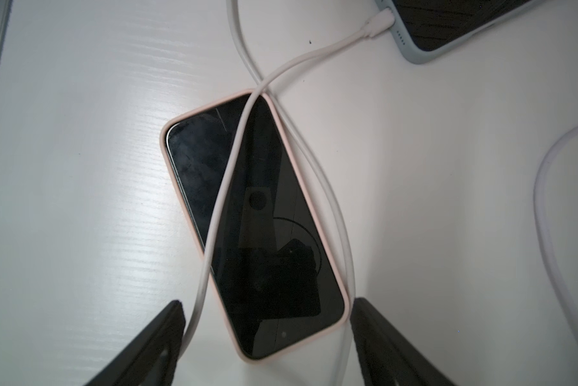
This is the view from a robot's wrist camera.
**Question:** What advance is still needed to bring the fingertips level with the pink-cased black phone at (271, 234) (millimetres)? Just the number.
**Answer:** 52

